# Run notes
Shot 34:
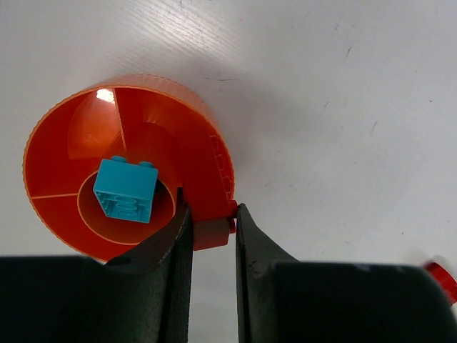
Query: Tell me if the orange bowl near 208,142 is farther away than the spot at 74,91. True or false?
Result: false
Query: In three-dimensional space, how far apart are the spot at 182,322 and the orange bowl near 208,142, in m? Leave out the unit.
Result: 0.094
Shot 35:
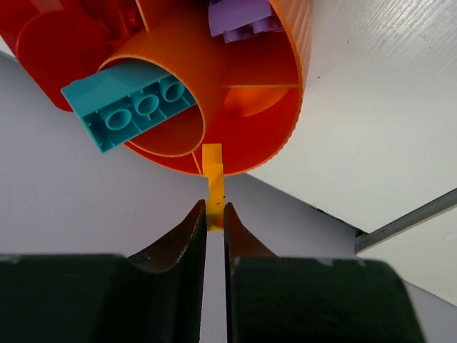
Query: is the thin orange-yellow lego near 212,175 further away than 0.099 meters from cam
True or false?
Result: true
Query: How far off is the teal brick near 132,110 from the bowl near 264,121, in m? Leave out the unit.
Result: 0.105
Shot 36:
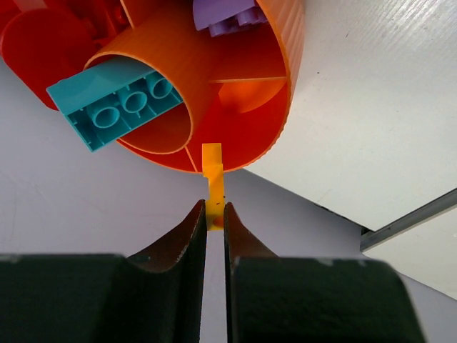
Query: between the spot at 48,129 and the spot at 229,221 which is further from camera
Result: spot at 48,129
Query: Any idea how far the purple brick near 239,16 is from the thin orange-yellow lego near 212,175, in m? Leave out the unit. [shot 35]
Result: 0.074
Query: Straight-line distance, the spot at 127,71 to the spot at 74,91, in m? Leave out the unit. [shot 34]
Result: 0.054
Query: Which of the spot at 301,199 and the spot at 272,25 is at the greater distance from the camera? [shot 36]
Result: spot at 301,199
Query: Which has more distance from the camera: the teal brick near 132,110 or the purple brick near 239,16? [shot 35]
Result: teal brick
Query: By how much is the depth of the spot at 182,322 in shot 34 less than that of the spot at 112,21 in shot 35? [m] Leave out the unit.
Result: 0.034
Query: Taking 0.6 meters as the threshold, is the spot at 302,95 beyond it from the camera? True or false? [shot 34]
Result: false
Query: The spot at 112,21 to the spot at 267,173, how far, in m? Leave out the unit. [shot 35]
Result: 0.230
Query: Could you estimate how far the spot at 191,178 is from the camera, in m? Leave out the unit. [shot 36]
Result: 0.370
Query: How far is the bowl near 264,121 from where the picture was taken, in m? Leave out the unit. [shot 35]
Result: 0.215
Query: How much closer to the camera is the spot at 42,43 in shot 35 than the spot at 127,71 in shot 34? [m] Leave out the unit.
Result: 0.138
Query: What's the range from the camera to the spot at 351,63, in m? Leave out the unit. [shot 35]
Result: 0.204
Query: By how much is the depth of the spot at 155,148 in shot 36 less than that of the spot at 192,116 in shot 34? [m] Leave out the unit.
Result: 0.075
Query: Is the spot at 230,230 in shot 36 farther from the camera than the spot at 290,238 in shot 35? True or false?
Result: false
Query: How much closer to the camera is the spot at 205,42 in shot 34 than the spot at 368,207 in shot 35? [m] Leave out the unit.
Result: 0.056
